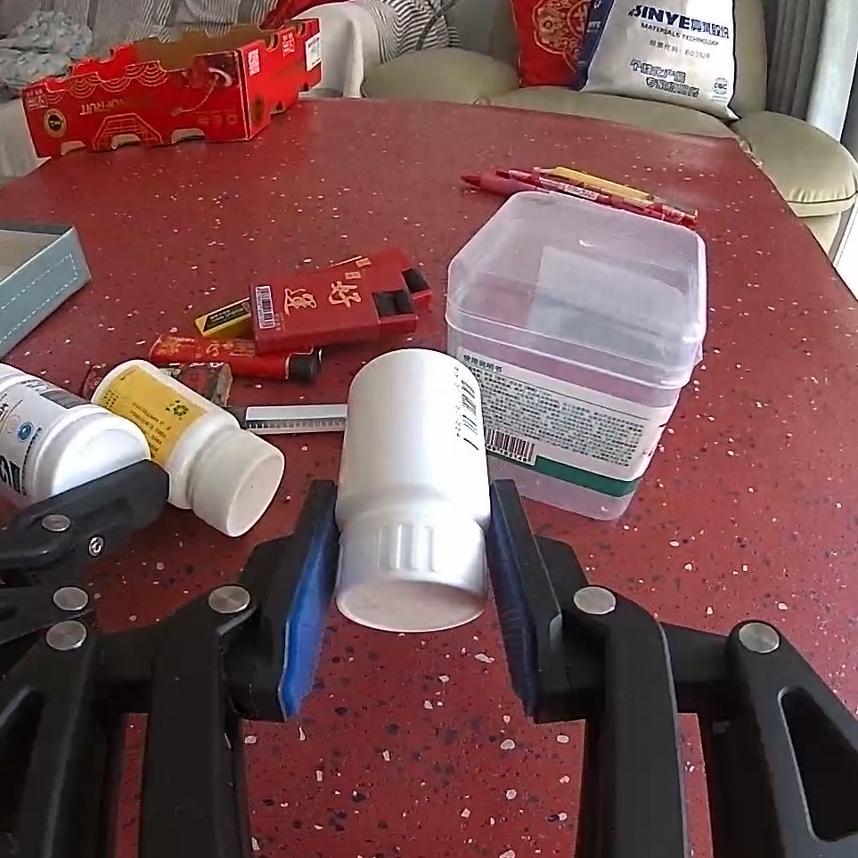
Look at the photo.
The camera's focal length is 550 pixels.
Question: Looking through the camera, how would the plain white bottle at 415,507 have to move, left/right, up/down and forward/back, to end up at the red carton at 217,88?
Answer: Left 18.0cm / up 27.2cm / forward 34.1cm.

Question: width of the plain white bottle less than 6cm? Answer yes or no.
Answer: Yes.

